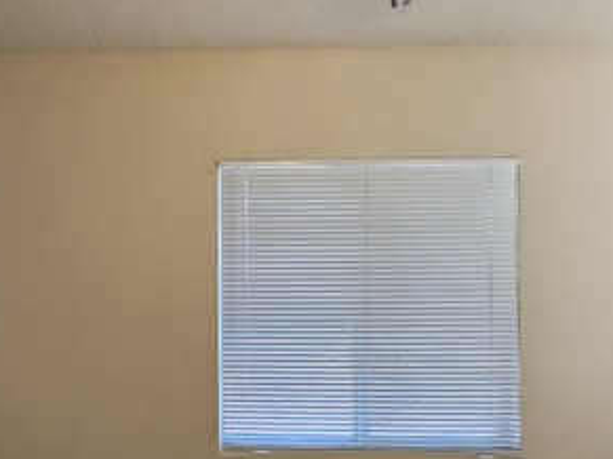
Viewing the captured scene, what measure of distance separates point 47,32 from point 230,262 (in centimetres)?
113

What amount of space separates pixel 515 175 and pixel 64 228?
1834 mm

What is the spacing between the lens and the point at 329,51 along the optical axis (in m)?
2.58

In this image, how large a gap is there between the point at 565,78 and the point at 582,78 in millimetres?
66

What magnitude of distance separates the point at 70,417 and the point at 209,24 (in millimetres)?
1633

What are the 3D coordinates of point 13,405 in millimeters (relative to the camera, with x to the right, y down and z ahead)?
(-1188, 710, 2384)

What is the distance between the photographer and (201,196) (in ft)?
8.21

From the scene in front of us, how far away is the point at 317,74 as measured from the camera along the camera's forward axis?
2581 mm

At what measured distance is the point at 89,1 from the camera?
2080 millimetres

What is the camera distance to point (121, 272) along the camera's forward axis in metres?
2.46

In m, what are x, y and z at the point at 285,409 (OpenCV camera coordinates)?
(-0.10, 0.73, 2.50)

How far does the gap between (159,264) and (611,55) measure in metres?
2.00

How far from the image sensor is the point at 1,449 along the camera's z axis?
93.3 inches

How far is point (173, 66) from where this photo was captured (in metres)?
2.53

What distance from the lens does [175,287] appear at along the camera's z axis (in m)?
2.47

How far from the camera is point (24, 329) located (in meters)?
2.41

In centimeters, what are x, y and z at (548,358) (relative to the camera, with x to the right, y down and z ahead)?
(94, 52, 257)

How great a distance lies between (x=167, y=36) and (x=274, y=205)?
0.78m
